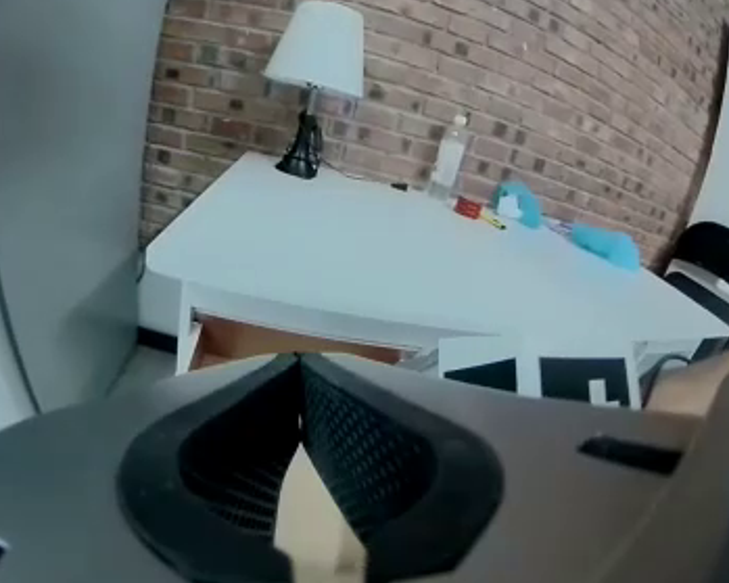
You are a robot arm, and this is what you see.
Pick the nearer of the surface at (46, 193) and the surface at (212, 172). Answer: surface at (46, 193)
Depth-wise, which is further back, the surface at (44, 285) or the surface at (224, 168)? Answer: surface at (224, 168)
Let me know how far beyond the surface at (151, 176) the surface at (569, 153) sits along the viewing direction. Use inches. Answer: 7.7
